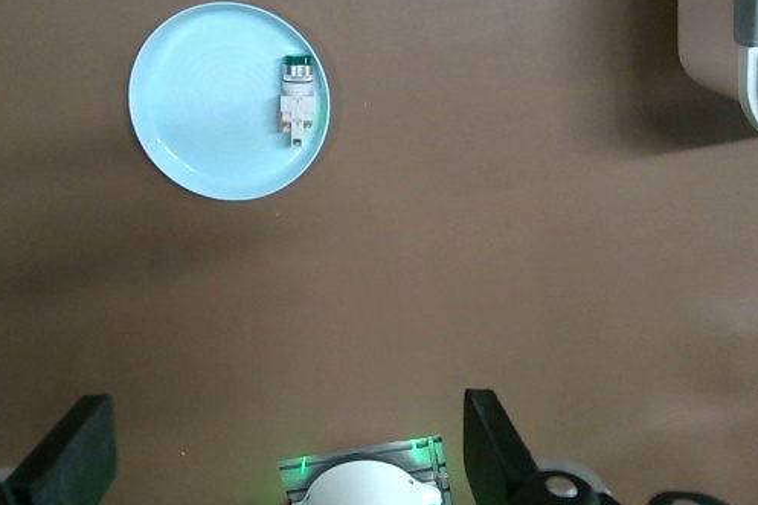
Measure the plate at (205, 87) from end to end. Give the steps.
Real span ≈ 18.4 cm
Edge pixels: (130, 100), (328, 100)
Span in pixels = 328 − 130 = 198 px
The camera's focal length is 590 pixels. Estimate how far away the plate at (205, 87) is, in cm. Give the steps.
Distance = focal length × real span / span in pixels = 590 × 18.4 / 198 = 54.8 cm
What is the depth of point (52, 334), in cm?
64.2
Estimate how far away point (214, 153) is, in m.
0.573
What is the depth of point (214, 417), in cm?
68.0
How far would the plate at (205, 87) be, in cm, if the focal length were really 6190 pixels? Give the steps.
Distance = focal length × real span / span in pixels = 6190 × 18.4 / 198 = 575.2 cm
